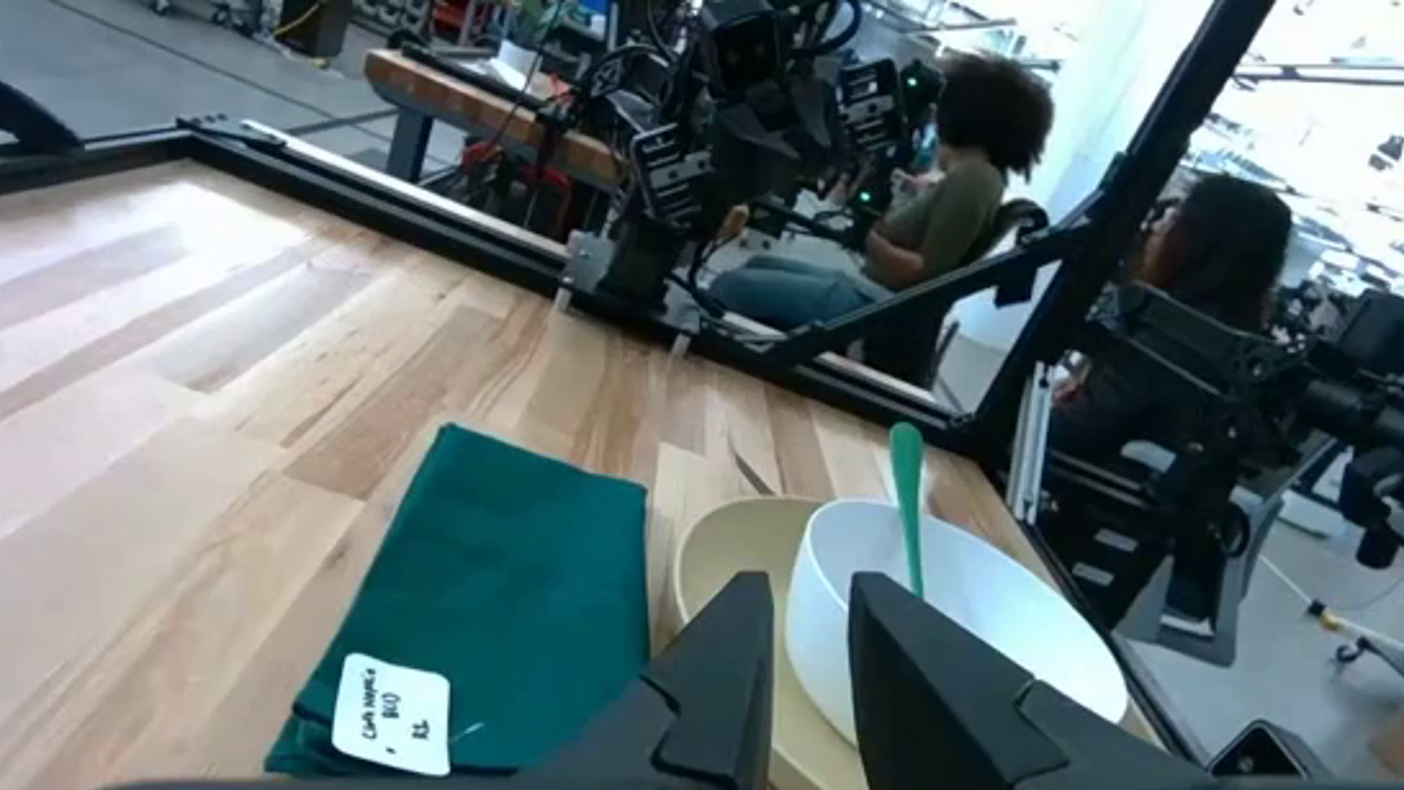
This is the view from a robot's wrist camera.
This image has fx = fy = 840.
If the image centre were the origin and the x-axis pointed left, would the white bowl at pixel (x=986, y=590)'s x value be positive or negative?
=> Negative
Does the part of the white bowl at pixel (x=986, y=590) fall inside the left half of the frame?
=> No
